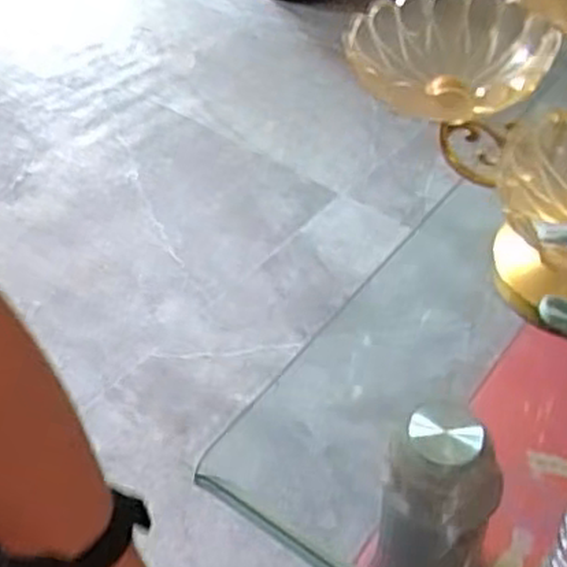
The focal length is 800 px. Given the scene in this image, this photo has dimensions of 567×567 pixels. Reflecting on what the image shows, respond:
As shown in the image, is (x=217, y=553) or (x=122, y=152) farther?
(x=122, y=152)

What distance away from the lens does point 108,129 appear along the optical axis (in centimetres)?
150.6

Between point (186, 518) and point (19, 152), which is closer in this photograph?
point (186, 518)

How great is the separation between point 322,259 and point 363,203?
0.14 m

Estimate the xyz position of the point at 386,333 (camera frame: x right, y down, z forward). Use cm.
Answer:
(14.9, 7.1, 115.7)

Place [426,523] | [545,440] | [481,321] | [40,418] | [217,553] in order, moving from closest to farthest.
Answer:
[40,418] < [426,523] < [545,440] < [217,553] < [481,321]

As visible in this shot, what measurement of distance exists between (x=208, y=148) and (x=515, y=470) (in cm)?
87.8

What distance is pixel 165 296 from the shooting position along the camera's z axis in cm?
122.7

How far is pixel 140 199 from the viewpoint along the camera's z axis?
53.80 inches

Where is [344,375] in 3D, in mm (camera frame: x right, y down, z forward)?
(83, 126, 1104)

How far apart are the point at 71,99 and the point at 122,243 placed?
1.411 ft

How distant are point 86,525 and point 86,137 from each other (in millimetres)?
1204

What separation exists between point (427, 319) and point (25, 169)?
2.527 ft

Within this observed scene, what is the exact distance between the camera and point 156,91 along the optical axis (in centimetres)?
158.2

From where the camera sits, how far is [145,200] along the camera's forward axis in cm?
138.0

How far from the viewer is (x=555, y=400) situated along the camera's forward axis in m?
0.79

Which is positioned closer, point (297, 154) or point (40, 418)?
point (40, 418)

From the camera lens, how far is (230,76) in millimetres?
1613

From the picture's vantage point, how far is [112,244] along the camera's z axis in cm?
130.9

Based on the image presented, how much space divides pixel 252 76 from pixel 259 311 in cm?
60.9

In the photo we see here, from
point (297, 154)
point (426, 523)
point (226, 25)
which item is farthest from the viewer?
point (226, 25)

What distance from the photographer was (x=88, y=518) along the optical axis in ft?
1.26

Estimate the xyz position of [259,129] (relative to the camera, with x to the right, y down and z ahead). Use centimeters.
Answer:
(-4.5, -28.8, 148.6)
